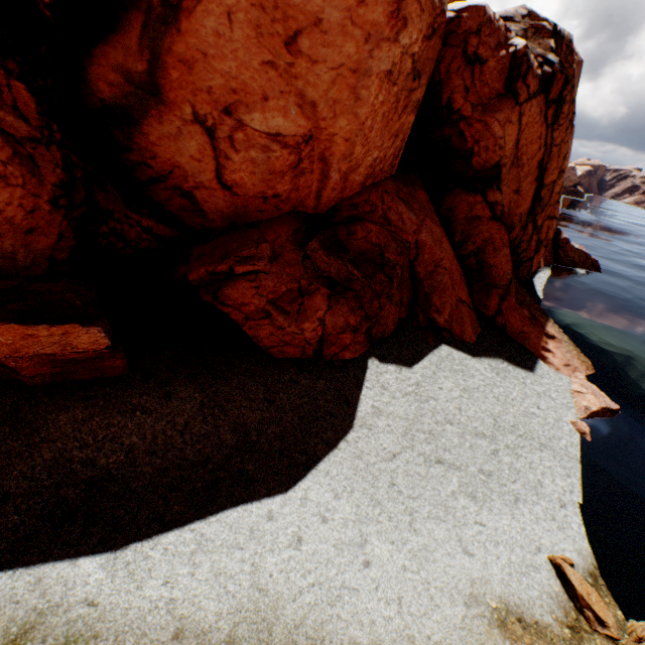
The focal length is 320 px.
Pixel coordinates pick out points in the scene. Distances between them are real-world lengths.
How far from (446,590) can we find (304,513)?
3.33 meters

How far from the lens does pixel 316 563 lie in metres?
6.54

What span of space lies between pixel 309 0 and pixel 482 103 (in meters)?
10.2

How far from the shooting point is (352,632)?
5.84 metres

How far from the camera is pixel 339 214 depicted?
13.3m

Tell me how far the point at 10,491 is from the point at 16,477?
9.7 inches

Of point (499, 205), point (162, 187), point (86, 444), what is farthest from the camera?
point (499, 205)

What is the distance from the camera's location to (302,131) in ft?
38.3

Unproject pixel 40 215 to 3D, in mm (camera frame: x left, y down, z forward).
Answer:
(8134, -3099, 9312)

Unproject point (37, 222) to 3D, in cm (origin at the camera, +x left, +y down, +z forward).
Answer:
(823, -290, 933)

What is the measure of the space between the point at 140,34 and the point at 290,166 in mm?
5881

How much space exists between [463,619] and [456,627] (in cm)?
26

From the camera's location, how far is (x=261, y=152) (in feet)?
38.7

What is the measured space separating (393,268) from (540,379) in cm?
880

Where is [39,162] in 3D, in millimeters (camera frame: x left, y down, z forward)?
(7985, -4512, 9109)

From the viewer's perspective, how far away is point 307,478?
26.1 ft

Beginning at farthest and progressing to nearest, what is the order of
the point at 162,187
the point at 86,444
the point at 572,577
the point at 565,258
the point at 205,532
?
the point at 565,258 → the point at 162,187 → the point at 572,577 → the point at 86,444 → the point at 205,532

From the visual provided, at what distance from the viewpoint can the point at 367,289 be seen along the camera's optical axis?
37.1 ft

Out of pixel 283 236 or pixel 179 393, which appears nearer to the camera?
pixel 179 393

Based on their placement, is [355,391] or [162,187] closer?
[355,391]

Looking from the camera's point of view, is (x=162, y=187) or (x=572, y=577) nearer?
(x=572, y=577)

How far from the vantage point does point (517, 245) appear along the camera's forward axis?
22938 mm

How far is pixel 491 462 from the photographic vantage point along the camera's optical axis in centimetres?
989
